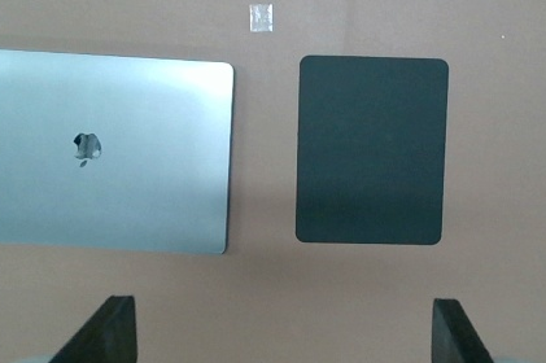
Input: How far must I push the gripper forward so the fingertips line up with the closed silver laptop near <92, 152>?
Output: That'd be 0.380 m.
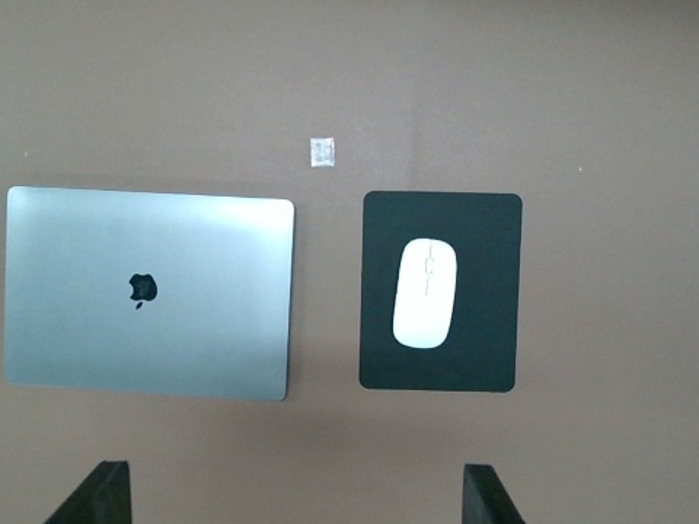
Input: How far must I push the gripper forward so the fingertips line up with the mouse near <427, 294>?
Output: That'd be 0.425 m.
